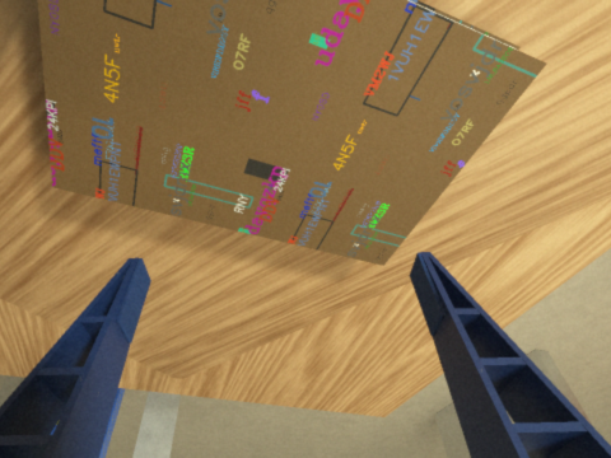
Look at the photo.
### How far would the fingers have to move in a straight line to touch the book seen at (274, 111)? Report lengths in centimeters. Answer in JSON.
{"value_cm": 9.9}

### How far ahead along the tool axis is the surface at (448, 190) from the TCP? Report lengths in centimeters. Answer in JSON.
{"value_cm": 12.6}

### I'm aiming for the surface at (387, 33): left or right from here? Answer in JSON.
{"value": "right"}

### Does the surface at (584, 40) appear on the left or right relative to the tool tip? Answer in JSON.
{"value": "right"}

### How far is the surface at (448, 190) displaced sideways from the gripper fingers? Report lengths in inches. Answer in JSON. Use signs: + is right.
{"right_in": 5.0}

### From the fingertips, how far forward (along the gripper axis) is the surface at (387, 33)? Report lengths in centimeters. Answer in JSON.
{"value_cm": 9.8}

